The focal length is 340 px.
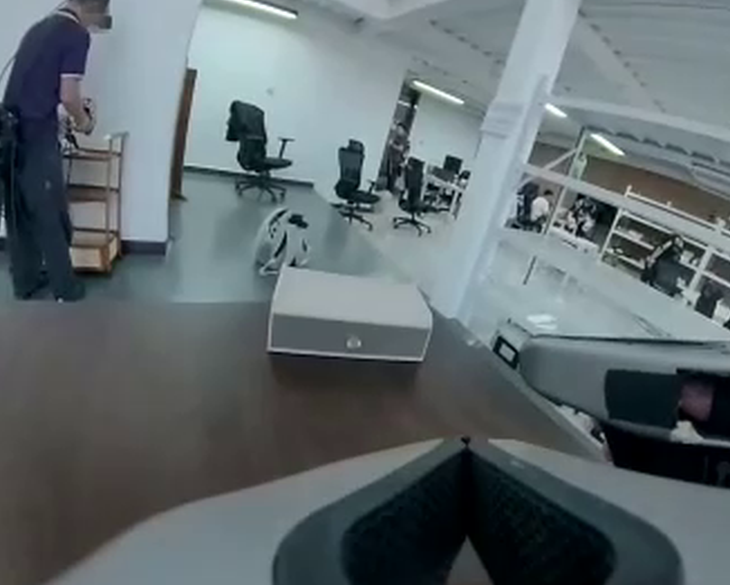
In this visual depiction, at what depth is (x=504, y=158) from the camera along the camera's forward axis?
1805mm

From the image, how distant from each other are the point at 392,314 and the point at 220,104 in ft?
15.580

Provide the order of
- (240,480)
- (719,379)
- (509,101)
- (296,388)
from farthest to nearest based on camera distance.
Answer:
(509,101), (296,388), (240,480), (719,379)

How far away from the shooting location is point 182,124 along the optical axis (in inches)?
122.18

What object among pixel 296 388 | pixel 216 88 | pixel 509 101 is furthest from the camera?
pixel 216 88

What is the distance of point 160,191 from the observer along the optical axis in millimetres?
2142

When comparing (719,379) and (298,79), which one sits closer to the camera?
(719,379)

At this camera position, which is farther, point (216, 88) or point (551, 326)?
point (216, 88)

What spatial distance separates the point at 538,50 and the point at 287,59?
12.259 feet

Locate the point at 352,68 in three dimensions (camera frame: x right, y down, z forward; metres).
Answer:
(-0.322, -3.267, 4.469)

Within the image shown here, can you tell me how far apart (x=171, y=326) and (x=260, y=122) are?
436.1 cm

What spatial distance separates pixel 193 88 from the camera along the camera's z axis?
2.996 m

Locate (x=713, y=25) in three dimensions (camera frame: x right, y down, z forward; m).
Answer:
(2.234, -1.864, 1.092)

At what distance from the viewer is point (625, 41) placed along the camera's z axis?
1.961 metres

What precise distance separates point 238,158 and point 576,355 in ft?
14.846

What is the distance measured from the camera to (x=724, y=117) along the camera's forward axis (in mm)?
2076

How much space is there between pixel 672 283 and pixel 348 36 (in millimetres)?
6105

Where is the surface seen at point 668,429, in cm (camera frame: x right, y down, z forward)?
(10.1, 5.0, 8.2)

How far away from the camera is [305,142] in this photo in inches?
189.39

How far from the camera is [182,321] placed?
545 millimetres

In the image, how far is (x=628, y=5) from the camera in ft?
4.891

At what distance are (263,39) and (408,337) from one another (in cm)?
491.7

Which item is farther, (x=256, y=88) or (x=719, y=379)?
(x=256, y=88)
